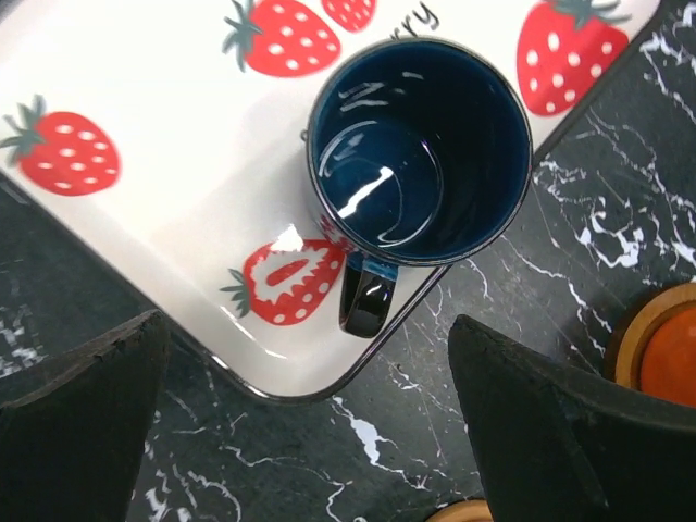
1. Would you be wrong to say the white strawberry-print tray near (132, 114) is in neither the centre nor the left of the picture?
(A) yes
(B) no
(A)
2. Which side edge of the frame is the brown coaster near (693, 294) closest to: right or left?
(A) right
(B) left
(A)
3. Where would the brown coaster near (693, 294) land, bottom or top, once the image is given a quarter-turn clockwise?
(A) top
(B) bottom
(B)
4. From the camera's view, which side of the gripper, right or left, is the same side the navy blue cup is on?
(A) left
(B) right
(B)
